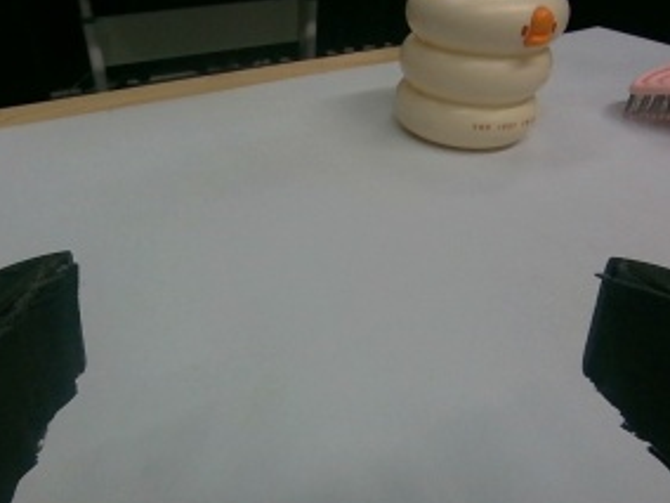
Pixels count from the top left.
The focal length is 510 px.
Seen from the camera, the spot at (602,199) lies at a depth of 33.0 cm.
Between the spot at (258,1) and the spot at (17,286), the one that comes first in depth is the spot at (17,286).
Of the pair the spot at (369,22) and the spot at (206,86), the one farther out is the spot at (369,22).
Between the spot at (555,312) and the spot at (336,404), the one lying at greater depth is the spot at (555,312).
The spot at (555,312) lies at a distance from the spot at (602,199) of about 12.2 cm.
